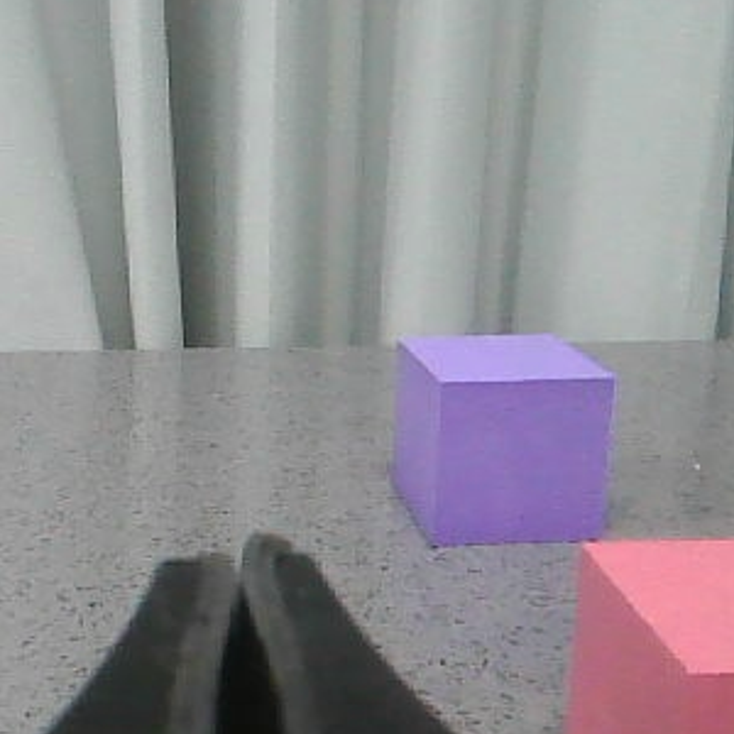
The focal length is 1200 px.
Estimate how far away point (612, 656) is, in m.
0.26
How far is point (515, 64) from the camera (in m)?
0.68
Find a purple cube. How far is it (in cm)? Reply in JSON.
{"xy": [505, 417], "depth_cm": 40.5}
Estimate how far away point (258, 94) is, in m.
0.65
